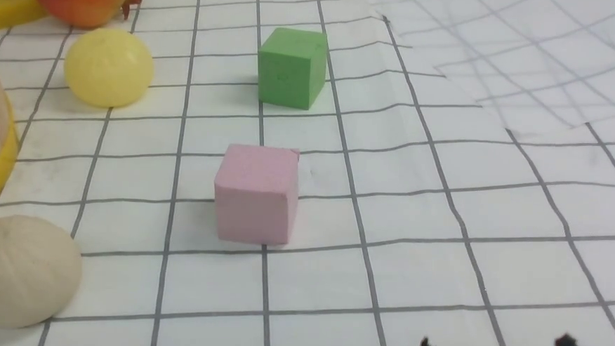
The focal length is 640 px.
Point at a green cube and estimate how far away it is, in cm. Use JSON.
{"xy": [293, 50], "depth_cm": 37.7}
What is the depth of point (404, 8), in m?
0.483
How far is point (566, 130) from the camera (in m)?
0.360
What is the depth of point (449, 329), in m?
0.263
